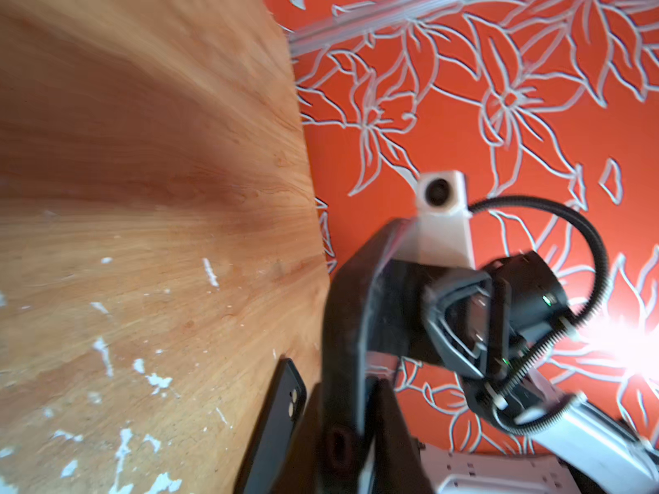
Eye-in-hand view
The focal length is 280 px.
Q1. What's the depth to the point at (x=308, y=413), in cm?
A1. 7.7

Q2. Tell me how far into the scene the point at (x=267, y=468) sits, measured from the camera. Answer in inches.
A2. 11.5

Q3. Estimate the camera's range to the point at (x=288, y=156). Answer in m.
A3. 0.507

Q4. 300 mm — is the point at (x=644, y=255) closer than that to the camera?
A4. no

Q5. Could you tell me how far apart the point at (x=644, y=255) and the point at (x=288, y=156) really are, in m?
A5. 0.755

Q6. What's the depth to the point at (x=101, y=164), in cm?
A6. 18.4

